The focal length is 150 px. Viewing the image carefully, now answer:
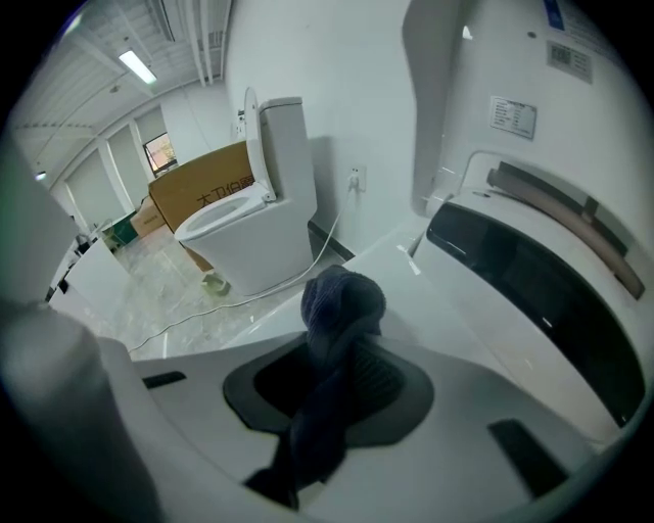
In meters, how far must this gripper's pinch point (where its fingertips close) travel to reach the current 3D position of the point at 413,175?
0.172

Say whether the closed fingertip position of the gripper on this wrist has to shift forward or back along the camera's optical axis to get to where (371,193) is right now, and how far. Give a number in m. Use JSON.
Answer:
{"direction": "forward", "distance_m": 0.342}

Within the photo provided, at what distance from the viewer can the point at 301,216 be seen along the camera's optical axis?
58.9 centimetres

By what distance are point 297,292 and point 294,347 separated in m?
0.644

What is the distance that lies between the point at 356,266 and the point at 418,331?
0.259 feet

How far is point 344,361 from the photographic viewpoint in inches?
3.43

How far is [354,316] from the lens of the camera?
3.56 inches

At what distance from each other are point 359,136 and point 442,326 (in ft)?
1.566

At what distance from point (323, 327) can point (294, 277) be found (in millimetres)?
706

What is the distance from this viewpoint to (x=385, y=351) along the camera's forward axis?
7.2 cm

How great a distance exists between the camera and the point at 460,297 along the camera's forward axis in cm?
9.4

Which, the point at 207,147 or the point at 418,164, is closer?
the point at 418,164

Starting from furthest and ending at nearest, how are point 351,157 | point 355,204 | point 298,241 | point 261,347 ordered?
point 298,241, point 355,204, point 351,157, point 261,347

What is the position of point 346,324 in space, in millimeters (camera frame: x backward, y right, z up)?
(-89, 9, -41)

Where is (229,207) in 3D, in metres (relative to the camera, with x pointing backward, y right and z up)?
(-0.632, -0.484, 0.234)

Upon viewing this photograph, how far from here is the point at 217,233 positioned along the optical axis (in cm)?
43.6

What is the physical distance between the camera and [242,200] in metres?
0.614

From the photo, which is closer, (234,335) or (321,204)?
(234,335)

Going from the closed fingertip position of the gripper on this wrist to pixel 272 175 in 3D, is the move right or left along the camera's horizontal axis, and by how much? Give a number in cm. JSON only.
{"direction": "left", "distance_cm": 19.4}

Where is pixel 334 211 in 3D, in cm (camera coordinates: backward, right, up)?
(-68.3, 1.4, 20.7)

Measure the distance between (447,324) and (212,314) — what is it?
0.890 meters

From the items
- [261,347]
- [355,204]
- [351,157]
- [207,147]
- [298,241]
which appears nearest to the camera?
[261,347]

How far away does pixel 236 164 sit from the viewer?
2.187 feet

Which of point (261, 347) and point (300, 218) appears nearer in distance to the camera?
point (261, 347)

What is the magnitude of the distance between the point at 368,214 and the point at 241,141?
29.43 inches

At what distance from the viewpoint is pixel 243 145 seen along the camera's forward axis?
629mm

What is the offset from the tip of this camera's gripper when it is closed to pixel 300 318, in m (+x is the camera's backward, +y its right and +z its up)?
(-0.018, -0.019, 0.001)
